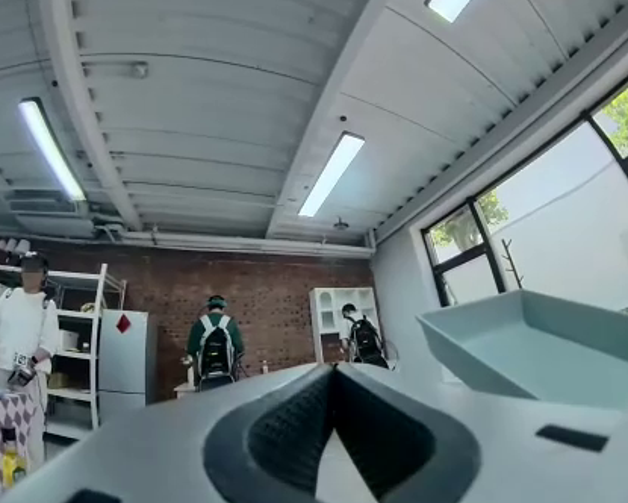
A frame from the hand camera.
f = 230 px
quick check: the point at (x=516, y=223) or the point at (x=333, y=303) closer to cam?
the point at (x=516, y=223)

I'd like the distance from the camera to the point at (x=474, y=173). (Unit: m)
2.21 m

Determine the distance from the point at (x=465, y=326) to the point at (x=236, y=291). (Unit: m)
3.28 m

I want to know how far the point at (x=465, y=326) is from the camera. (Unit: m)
0.21 m

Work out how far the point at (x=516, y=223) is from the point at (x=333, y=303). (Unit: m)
2.62 m

